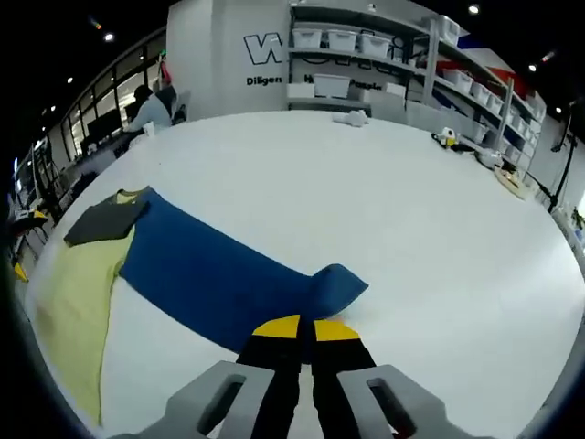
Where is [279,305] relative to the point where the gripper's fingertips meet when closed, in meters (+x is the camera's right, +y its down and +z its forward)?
(-0.034, 0.017, 0.043)

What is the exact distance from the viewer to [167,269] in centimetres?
18.9

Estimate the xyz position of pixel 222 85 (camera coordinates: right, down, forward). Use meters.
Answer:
(-1.060, -1.886, 1.859)

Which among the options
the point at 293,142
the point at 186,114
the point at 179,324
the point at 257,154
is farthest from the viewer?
the point at 186,114

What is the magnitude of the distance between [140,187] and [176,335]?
1.255ft

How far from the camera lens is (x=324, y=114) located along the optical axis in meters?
0.785

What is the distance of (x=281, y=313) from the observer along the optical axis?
166mm

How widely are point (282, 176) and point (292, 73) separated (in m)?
2.371

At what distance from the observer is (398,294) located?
0.178 meters

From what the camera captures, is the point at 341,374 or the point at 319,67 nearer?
the point at 341,374

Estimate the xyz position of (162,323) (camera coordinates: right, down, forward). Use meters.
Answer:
(-0.145, 0.097, 0.142)

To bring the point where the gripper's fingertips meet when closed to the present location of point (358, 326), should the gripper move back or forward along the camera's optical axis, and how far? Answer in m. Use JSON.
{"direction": "forward", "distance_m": 0.029}

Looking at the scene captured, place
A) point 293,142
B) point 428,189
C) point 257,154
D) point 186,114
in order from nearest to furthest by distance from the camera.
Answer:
point 428,189, point 257,154, point 293,142, point 186,114

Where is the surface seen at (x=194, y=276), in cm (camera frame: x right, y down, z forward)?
(-12.1, 5.3, 18.7)

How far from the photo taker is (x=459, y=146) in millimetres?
553

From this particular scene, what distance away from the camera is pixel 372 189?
317 mm

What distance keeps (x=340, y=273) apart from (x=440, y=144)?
860 millimetres

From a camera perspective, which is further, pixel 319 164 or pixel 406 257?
pixel 319 164

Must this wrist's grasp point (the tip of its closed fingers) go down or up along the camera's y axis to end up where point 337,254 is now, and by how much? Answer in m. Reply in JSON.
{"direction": "up", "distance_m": 0.026}

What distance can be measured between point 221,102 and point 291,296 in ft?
8.903

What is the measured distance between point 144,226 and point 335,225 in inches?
11.83

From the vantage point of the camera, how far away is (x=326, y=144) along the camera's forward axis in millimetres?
463

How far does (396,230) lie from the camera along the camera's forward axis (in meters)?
0.246

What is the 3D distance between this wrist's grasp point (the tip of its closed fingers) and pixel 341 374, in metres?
0.073

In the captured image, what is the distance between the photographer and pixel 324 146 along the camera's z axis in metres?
0.452

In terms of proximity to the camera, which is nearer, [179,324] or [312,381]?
[312,381]

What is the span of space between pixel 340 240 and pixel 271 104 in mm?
2531
